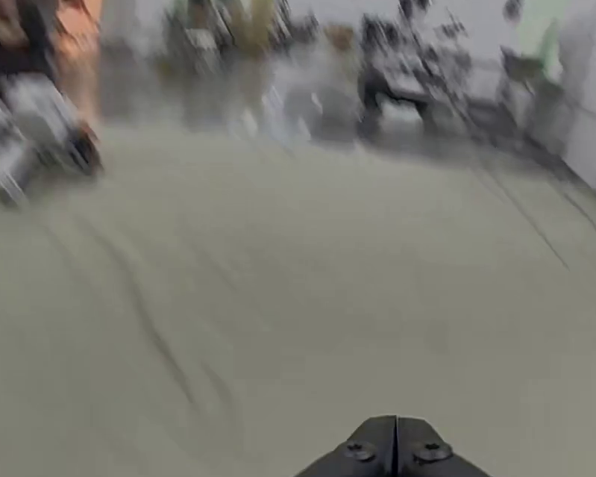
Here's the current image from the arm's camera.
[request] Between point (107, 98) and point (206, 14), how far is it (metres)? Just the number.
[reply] 2.843
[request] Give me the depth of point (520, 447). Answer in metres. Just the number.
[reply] 0.292
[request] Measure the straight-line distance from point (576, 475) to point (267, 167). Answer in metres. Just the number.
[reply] 0.742
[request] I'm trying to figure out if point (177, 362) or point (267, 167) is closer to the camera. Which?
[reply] point (177, 362)
